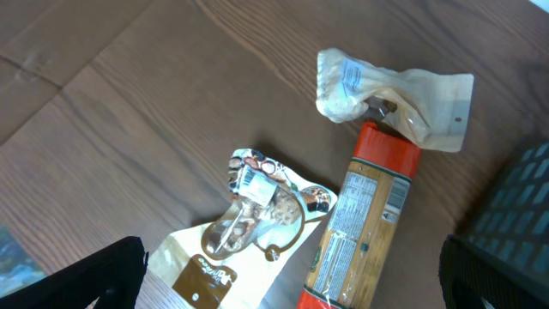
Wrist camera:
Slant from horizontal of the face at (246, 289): 7 deg
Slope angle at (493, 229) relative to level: 83 deg
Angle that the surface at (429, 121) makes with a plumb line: 55 deg
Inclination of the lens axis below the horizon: 79 deg
